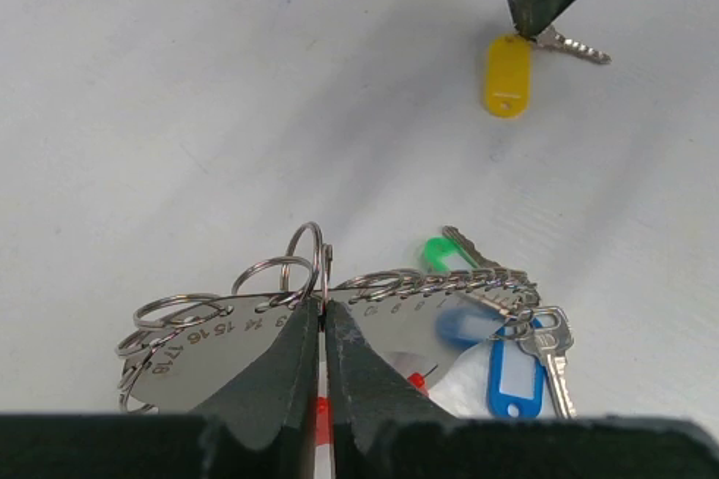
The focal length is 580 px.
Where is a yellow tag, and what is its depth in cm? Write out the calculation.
Location: (508, 54)
Opposite edges: (486, 76), (529, 76)
Size in pixels = 529 − 486 = 43 px
True size ≈ 2.2 cm
Distance = focal length × true size / size in pixels = 580 × 2.2 / 43 = 29.7 cm
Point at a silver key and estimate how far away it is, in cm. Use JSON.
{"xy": [548, 342], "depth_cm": 24.3}
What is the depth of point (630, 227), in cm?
26.2
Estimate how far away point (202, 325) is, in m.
0.15
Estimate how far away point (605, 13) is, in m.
0.31
